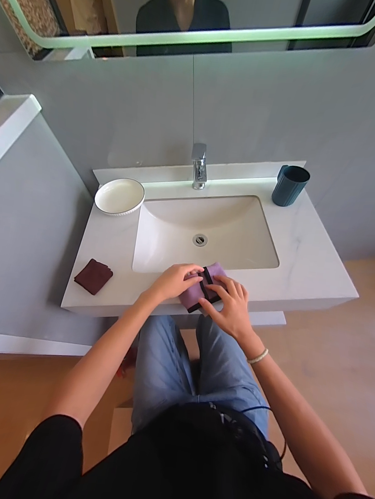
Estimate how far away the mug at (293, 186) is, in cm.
62.8
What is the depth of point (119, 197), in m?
0.645
